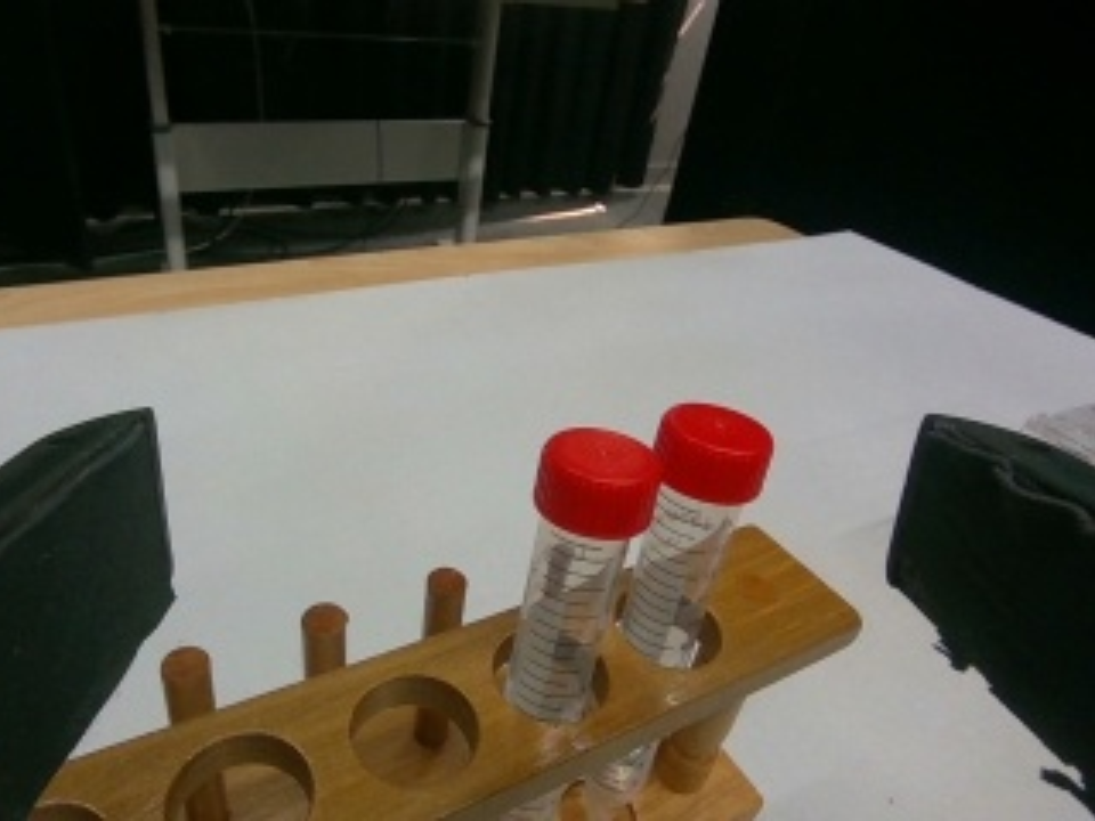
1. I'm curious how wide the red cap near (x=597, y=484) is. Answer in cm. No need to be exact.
Roughly 2 cm.
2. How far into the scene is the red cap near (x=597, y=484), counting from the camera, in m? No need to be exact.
Around 0.12 m.
